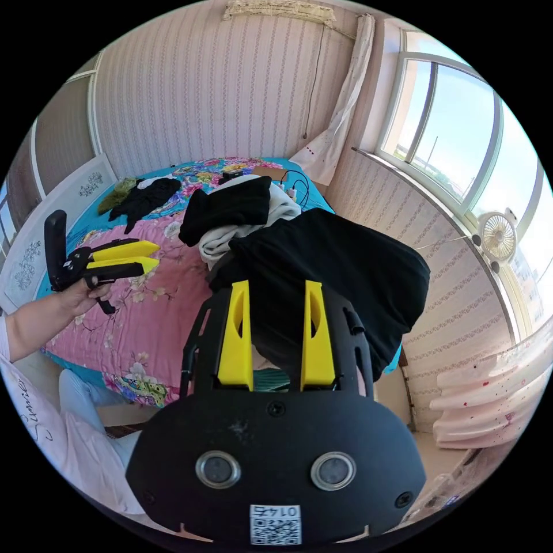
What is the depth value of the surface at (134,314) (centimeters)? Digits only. 58.6
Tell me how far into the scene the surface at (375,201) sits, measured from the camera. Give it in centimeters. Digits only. 115.3
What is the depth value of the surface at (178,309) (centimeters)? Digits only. 63.1
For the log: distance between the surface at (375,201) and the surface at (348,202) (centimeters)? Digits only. 45.7
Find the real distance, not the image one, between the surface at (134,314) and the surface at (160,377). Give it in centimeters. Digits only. 32.5
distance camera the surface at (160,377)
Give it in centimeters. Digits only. 48.4
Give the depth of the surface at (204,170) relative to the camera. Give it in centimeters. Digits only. 127.9
